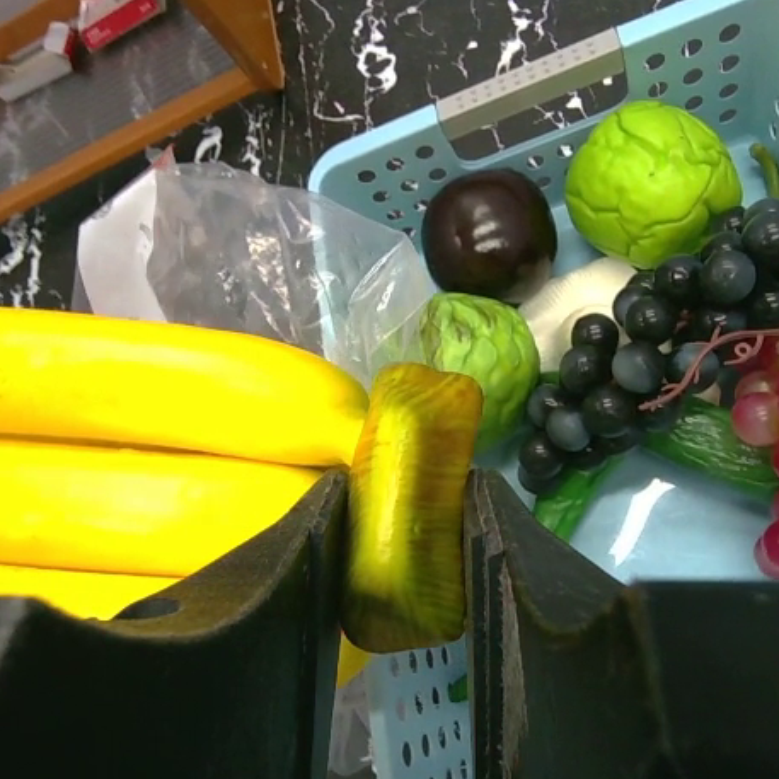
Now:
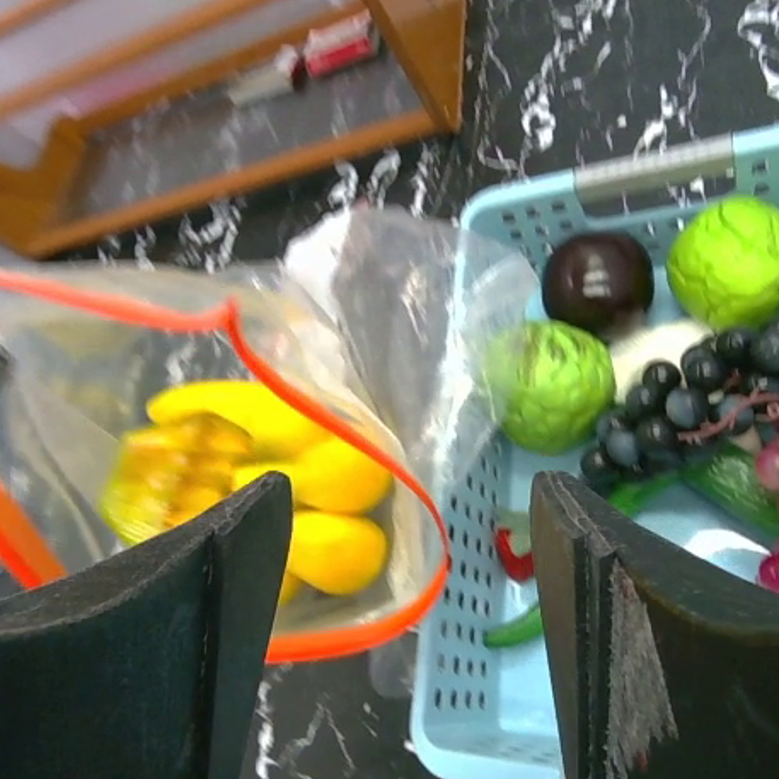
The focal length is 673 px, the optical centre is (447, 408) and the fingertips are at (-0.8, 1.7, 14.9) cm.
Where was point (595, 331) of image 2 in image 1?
[499, 295]
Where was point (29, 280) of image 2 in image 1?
out of view
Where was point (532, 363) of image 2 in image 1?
[436, 350]
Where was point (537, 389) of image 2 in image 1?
[450, 379]
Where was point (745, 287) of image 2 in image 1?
[668, 207]
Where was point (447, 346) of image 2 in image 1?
[325, 350]
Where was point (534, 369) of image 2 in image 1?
[440, 356]
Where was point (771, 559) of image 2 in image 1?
[775, 529]
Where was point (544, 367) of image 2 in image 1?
[452, 351]
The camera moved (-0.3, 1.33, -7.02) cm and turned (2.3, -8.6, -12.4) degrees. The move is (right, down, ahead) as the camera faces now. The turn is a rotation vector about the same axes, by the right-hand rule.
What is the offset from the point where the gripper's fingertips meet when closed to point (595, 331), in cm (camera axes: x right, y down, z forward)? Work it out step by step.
In image 1: (499, 295)
Lens distortion: small
With the camera's turn undone = (499, 295) rotated by (-2.3, 8.6, 12.4) degrees = (622, 345)
Parallax in x = 622 - 595 = 27 px
Pixels from centre = 622 - 447 = 175 px
Depth = (focal length * move right - pixels from centre * move ahead) / parallax = (673 * (-0.3) - 175 * (-7.02)) / 27 = (-201.9 - (-1228.5)) / 27 = 1026.6 / 27 = 38.0 cm
Right of the camera = (x - centre x) * depth / focal length = (595 - 447) * 38.0 / 673 = 8.4 cm
Down from the camera = (y - centre y) * depth / focal length = (331 - 408) * 38.0 / 673 = -4.3 cm
Offset = (right, down, depth) - fingertips = (8.4, -4.3, 38.0) - (-0.8, 1.7, 14.9) = (9.2, -6.0, 23.1) cm
Between the fingers? no
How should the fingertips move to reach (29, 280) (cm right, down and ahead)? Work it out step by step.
In image 1: out of view, so can't triangulate
Estimated depth ≈ 19.4 cm
Right of the camera ≈ -12.2 cm
Down from the camera ≈ -3.7 cm
Offset = (right, down, depth) - fingertips = (-12.2, -3.7, 19.4) - (-0.8, 1.7, 14.9) = (-11.4, -5.4, 4.5) cm
Between the fingers? no
